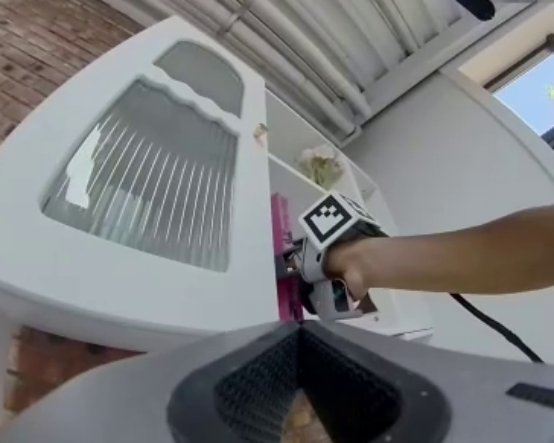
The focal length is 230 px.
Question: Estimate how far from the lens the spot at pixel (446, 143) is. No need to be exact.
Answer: 116 cm

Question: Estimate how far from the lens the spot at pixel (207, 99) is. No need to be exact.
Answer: 37 cm

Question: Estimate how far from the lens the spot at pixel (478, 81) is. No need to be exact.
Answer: 126 cm

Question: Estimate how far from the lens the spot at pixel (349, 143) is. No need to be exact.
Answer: 182 cm

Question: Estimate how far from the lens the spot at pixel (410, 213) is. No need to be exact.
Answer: 123 cm

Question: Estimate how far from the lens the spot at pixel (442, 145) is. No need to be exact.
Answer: 118 cm

